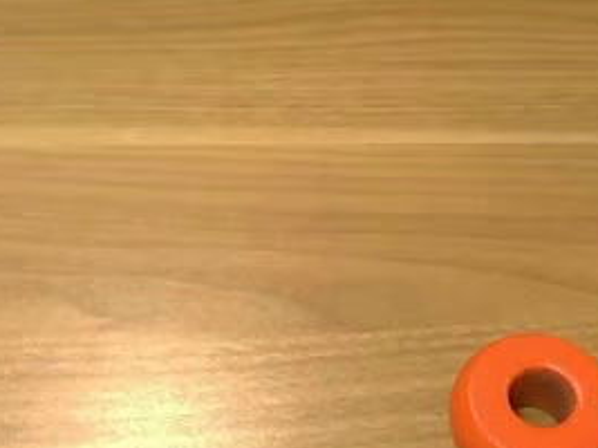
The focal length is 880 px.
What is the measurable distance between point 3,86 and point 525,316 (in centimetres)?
21.2

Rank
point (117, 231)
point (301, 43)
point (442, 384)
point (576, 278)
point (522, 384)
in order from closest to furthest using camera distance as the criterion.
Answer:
point (522, 384), point (442, 384), point (576, 278), point (117, 231), point (301, 43)

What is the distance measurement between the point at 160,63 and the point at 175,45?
0.041 feet

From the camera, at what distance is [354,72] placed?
33.4cm

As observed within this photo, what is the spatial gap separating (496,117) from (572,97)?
0.105ft

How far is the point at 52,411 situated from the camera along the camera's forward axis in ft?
0.795

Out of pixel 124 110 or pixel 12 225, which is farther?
pixel 124 110

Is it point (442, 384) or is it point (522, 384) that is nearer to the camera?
point (522, 384)

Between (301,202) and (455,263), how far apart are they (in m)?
0.055

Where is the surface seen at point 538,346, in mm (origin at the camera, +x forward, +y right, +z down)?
(222, 62, 31)

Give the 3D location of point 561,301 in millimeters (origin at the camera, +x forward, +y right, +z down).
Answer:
(255, 78, 23)

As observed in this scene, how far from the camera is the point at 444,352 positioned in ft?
0.808

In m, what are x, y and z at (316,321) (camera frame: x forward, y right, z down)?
(0.257, 0.006, 0.028)

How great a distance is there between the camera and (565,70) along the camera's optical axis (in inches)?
12.91

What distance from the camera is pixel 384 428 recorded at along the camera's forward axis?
23.1cm

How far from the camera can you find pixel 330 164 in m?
0.300

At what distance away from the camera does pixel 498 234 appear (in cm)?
27.5

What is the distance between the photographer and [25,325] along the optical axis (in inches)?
10.29

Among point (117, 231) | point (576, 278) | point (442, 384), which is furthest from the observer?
point (117, 231)

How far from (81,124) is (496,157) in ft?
0.484

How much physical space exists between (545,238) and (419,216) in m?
0.040

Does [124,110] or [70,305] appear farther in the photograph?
[124,110]

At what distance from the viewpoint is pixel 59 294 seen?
26.9 centimetres
